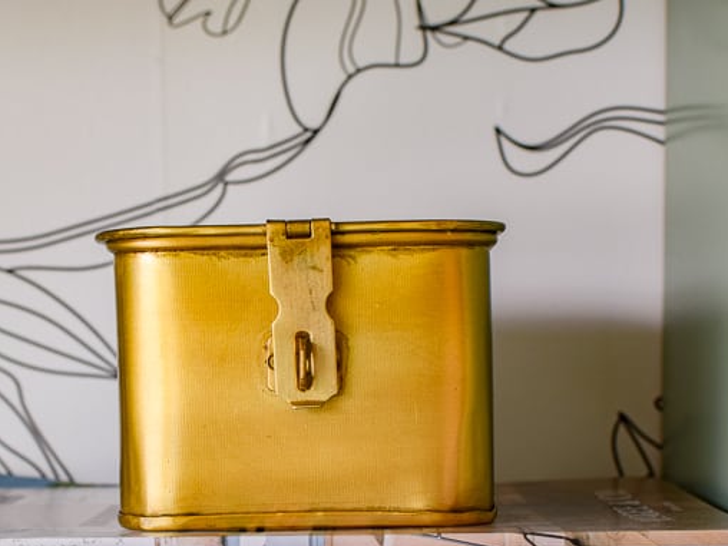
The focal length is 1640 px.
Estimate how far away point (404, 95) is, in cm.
55.7
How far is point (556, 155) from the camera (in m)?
0.557
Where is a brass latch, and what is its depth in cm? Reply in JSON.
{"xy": [303, 310], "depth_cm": 44.5}
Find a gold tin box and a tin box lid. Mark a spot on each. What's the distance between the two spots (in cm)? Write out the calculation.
Gold tin box: at (304, 374), depth ≈ 44.4 cm
Tin box lid: at (338, 237), depth ≈ 44.5 cm
Gap in the image plane ≈ 3.8 cm
Depth gap = 44.5 − 44.4 = 0.1 cm
Total distance = √(gap in the image plane² + depth gap²) = √(3.8² + 0.1²) = 3.8 cm
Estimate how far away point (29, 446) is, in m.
0.567
